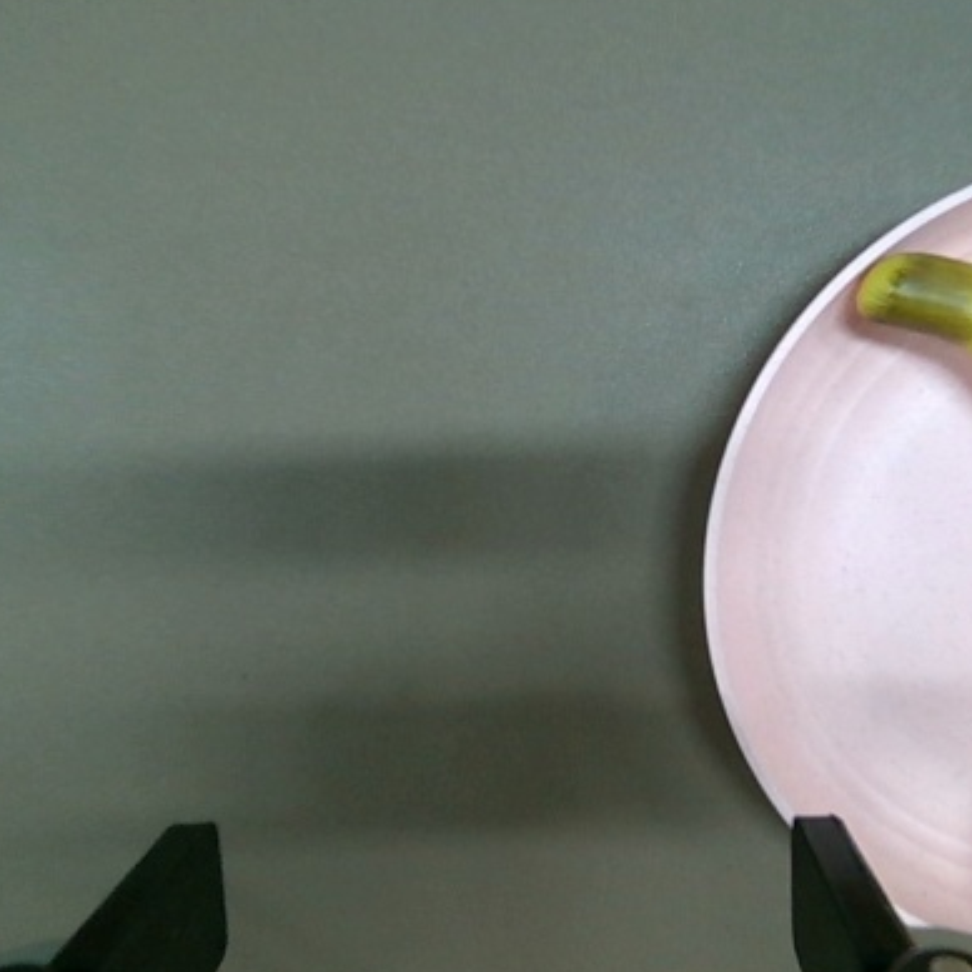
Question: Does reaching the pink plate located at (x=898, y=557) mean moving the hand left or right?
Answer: For the pink plate located at (x=898, y=557), it's right.

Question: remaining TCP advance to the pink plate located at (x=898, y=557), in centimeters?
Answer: 8.5 centimeters more.

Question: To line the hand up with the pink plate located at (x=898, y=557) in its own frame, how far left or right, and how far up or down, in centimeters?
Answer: Shift 9.4 centimeters to the right and 3.2 centimeters up.

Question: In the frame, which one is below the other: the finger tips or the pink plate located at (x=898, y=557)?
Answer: The finger tips appear below the pink plate located at (x=898, y=557) in the frame.

